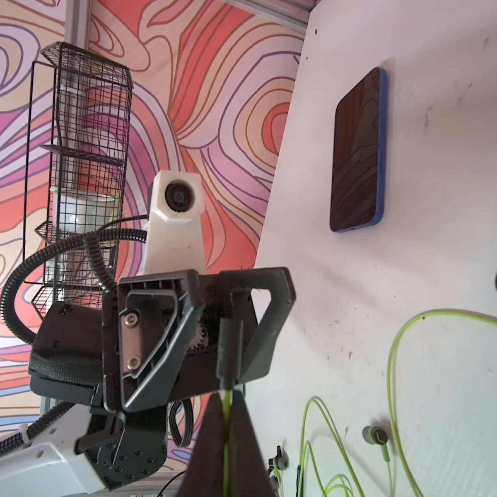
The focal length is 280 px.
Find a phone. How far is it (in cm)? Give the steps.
Pixel: (360, 121)
Edge pixels: (356, 228), (360, 80)
Apparent span = sqrt((360 - 356)^2 + (228 - 80)^2) = 148 px
Actual span: about 15.1 cm
Distance from the camera = focal length * actual span / apparent span = 280 * 15.1 / 148 = 28.6 cm
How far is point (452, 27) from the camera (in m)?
0.216
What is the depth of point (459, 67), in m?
0.206
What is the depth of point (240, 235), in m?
0.605
